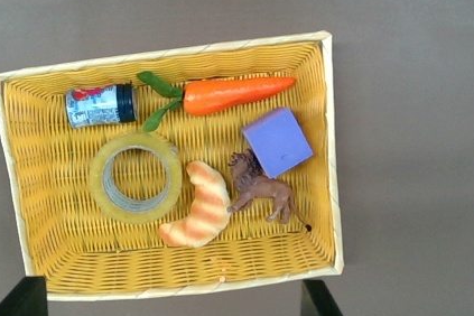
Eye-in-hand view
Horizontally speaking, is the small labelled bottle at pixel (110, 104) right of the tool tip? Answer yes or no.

no

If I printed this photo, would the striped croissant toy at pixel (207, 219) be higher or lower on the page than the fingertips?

higher

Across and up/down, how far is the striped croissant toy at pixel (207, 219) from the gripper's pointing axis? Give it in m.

right by 0.016 m, then down by 0.093 m

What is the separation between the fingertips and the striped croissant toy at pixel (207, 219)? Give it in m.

roughly 0.383 m

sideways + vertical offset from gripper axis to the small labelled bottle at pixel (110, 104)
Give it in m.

left by 0.099 m, then up by 0.051 m

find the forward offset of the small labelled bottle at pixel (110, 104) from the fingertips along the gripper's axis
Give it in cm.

roughly 35.8 cm

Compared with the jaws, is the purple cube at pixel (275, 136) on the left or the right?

right

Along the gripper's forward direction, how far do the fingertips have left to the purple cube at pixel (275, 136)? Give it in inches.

roughly 13.9 in

